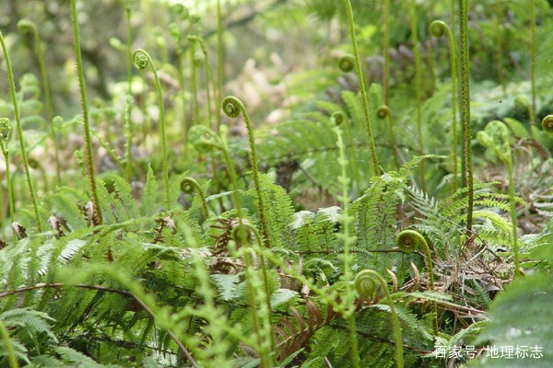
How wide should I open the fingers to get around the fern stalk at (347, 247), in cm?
Approx. 1.7 cm
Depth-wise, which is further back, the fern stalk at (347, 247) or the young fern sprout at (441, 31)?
The young fern sprout
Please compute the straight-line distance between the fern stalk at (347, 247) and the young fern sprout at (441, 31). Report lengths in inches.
Approx. 31.9 in
